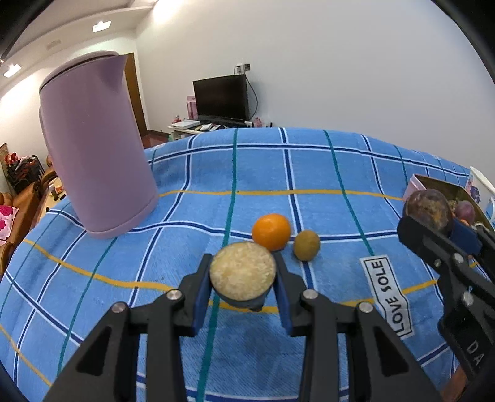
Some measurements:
Prompt: If you measured straight from the small brownish-green fruit @ (306,245) to the lilac kettle @ (96,148) with a ruler, what would you get? Give it in cm.
Response: 24 centimetres

Prompt: From the camera, how far is the small brownish-green fruit @ (306,245)? Give it in cm.
Response: 16 centimetres

Prompt: Judging by the image, how wide do you think the cut half fruit @ (242,271) is? Give it in cm.
Response: 4 centimetres

Prompt: Which has the larger depth value, the blue checked cloth or the cut half fruit @ (242,271)?
Response: The blue checked cloth

Prompt: Camera distance of the lilac kettle? Give it in cm.
Response: 15 centimetres

